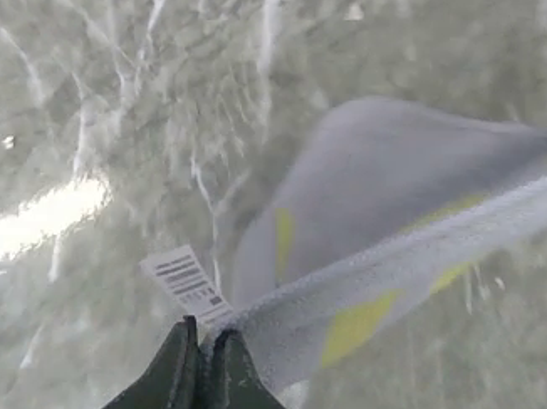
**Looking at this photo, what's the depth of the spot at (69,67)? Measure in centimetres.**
31.0cm

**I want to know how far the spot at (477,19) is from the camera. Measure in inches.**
13.8in

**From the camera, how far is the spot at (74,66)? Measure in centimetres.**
31.1cm

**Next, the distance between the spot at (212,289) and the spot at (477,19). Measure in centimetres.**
19.4cm

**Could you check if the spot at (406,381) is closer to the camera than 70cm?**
Yes

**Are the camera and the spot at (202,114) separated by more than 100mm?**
Yes

